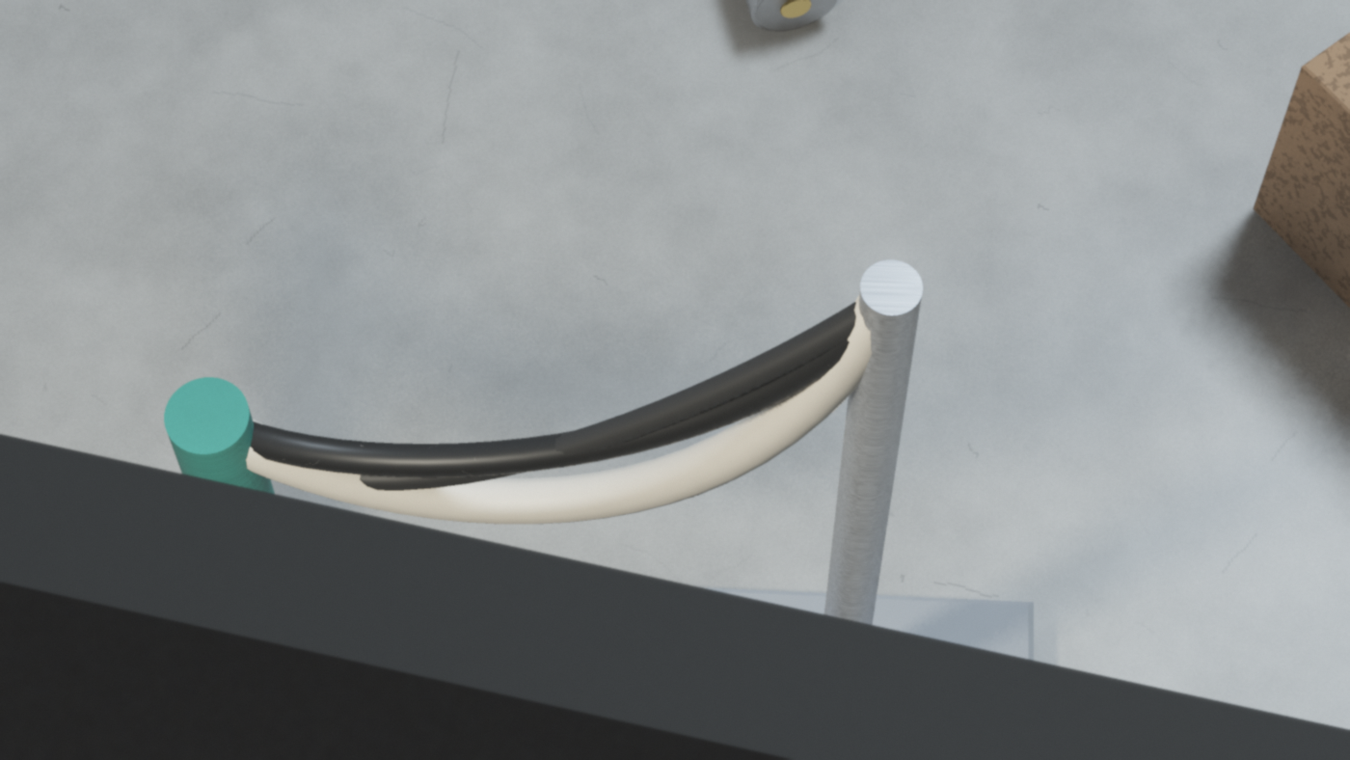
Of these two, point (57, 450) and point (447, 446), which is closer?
point (57, 450)

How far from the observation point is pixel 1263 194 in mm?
1080

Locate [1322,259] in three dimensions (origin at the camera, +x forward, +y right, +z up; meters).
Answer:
(1.072, 0.225, 0.042)

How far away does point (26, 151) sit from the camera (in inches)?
43.53

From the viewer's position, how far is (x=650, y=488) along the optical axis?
2.772 feet

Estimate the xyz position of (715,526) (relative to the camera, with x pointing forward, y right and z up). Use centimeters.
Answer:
(104.1, 1.4, -4.9)

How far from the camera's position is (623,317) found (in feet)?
3.530

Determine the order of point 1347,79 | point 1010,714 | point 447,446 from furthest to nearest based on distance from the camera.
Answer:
point 1347,79 → point 447,446 → point 1010,714

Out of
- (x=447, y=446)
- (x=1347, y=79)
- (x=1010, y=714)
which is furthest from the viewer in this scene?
(x=1347, y=79)

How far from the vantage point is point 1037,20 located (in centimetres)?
112.8

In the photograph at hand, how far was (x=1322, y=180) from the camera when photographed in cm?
103.9

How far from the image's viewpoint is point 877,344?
75.2 centimetres

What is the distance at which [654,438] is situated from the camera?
81.5 centimetres

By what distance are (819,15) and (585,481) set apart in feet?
1.048

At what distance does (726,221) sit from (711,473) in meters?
0.275

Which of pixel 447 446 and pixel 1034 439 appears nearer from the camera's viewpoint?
pixel 447 446

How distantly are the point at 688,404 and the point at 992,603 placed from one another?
0.246 meters

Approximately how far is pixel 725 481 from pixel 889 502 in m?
0.048

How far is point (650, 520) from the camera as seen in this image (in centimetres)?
104.2

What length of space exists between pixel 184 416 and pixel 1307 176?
0.418 m

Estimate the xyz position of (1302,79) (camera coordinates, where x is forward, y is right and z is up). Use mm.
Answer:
(1011, 206, 99)

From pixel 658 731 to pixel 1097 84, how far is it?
29.87 inches

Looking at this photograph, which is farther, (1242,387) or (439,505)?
(1242,387)
